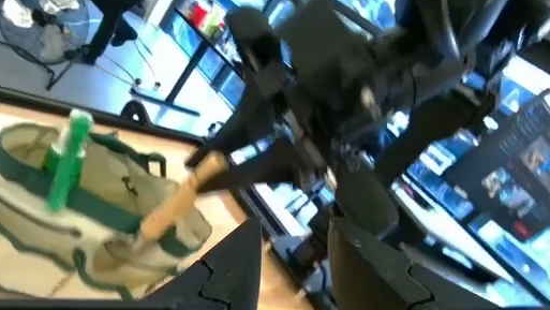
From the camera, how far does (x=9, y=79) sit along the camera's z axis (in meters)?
1.97

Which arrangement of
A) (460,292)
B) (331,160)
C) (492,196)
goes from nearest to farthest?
(460,292)
(331,160)
(492,196)

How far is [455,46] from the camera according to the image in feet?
0.65

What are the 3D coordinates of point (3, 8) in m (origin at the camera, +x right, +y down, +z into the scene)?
(-1.690, -0.915, 2.120)

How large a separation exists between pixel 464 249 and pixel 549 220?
364mm

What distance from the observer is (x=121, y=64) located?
3.25 m

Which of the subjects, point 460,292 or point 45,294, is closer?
point 460,292

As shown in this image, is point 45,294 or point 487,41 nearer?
point 487,41

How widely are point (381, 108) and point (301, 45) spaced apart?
0.08m

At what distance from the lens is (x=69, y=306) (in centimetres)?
3.4

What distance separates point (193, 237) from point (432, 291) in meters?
0.23

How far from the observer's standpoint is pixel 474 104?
46.7cm

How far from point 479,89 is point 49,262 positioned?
509 mm

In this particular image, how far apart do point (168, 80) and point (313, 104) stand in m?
3.65

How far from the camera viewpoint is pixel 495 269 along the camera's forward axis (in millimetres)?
1320

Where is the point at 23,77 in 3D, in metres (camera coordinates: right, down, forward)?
(-1.550, -0.476, 2.080)

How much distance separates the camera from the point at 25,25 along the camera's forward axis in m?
2.15

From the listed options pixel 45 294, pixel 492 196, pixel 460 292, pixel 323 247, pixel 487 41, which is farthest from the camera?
pixel 492 196

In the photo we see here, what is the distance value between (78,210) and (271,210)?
0.55 metres

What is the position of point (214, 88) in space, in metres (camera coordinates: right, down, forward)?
(-0.674, -0.739, 3.895)

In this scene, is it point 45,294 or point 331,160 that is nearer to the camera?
point 331,160

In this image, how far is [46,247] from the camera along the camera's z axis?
0.25 m

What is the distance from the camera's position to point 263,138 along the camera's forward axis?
0.25 m
